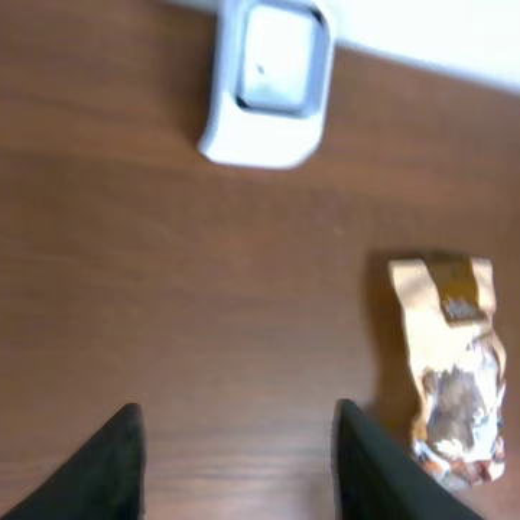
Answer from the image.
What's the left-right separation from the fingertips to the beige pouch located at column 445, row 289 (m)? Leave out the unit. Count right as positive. +0.203
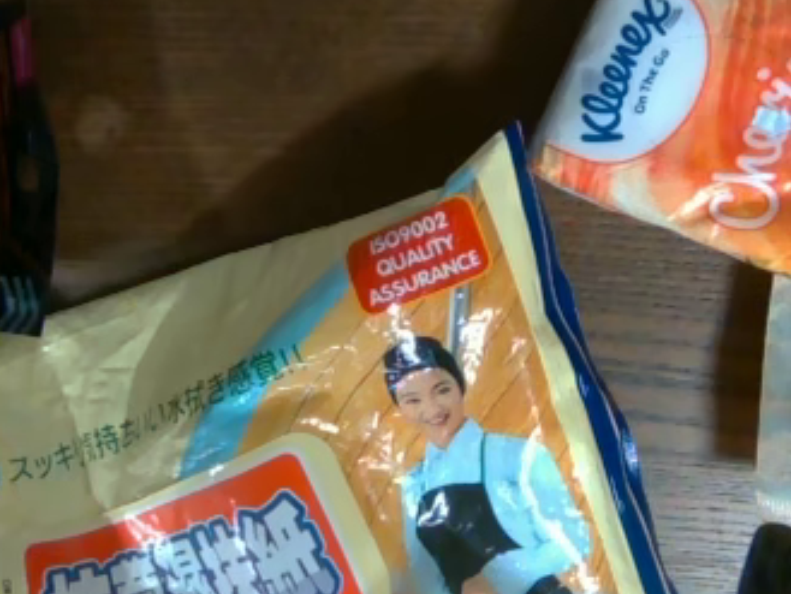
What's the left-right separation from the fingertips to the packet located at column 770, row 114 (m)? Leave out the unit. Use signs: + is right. +0.077
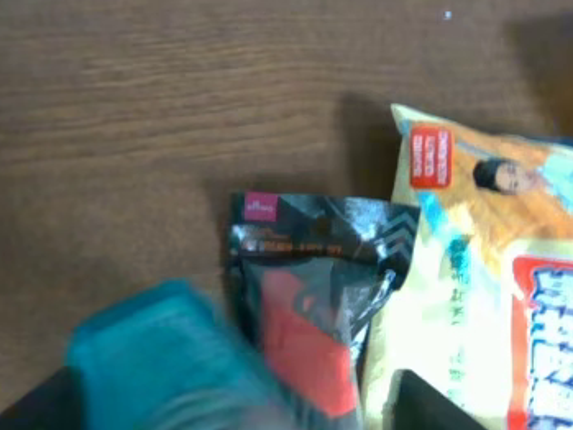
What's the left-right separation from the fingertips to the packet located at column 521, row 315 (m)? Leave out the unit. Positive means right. +0.114
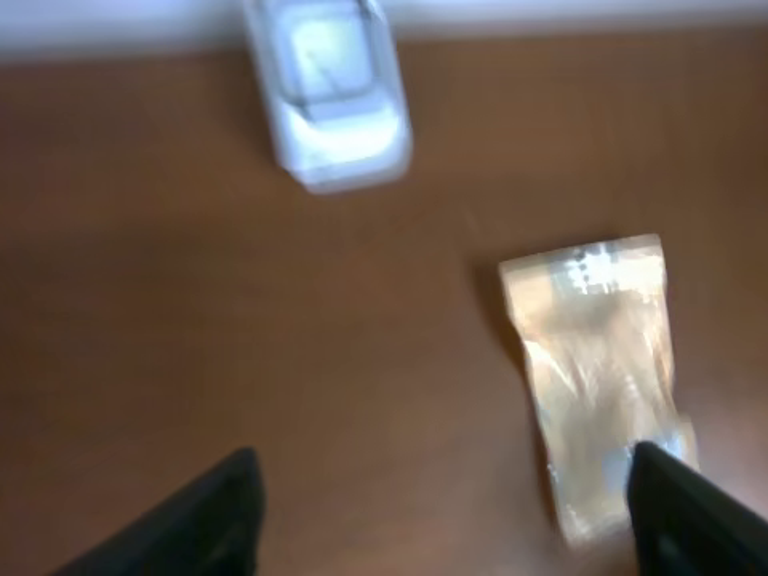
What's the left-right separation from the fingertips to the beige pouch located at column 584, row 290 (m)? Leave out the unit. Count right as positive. +0.109
